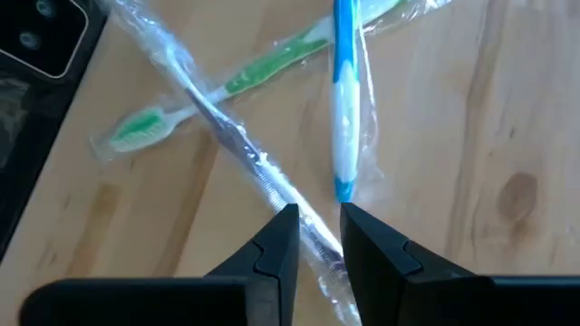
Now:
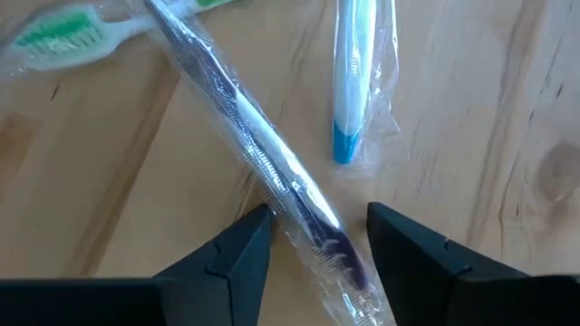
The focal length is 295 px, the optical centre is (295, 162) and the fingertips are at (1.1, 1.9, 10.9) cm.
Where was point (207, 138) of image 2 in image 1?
[241, 191]
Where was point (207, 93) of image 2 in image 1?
[240, 160]
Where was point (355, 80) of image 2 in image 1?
[347, 140]
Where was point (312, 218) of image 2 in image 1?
[321, 245]
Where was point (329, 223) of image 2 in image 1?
[333, 249]
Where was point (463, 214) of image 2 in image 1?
[442, 236]
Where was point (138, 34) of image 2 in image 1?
[186, 118]
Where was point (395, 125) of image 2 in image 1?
[380, 173]
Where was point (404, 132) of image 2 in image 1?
[388, 177]
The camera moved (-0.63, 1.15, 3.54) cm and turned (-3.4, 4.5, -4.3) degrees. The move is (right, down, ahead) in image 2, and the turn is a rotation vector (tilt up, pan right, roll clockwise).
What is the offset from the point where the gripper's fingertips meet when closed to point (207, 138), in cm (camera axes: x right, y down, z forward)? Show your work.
Same point in image 1: (241, 191)
Lens distortion: small
With the camera's turn undone = (241, 191) rotated by (3.4, -4.5, 4.3) degrees = (216, 169)
Parallax in y = 169 − 138 = 31 px
Pixels from centre = 169 − 162 = 7 px
Depth = (focal length × move down − pixels from centre × move ahead) / parallax = (295 × 1.15 − 7 × 3.54) / 31 = (339.25 − 24.78) / 31 = 314.47 / 31 = 10.1 cm
Right of the camera = (x − centre x) × depth / focal length = (207 − 295) × 10.1 / 295 = -3.0 cm
Down from the camera = (y − centre y) × depth / focal length = (138 − 162) × 10.1 / 295 = -0.8 cm
From the fingertips = (right, down, depth) − fingertips = (-3.0, -0.8, 10.1) − (1.1, 1.9, 10.9) = (-4.1, -2.7, -0.8) cm
Would the fingertips close on that exact spot? no
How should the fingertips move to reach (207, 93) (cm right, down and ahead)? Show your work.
Same point in image 1: (240, 160)
Lens distortion: small
With the camera's turn undone = (240, 160) rotated by (3.4, -4.5, 4.3) degrees = (216, 137)
Parallax in y = 137 − 93 = 44 px
Pixels from centre = 137 − 162 = -25 px
Depth = (focal length × move down − pixels from centre × move ahead) / parallax = (295 × 1.15 − (-25) × 3.54) / 44 = (339.25 − (-88.5)) / 44 = 427.75 / 44 = 9.7 cm
Right of the camera = (x − centre x) × depth / focal length = (207 − 295) × 9.7 / 295 = -2.9 cm
Down from the camera = (y − centre y) × depth / focal length = (93 − 162) × 9.7 / 295 = -2.3 cm
From the fingertips = (right, down, depth) − fingertips = (-2.9, -2.3, 9.7) − (1.1, 1.9, 10.9) = (-4.0, -4.2, -1.2) cm
Would the fingertips close on that exact spot? no
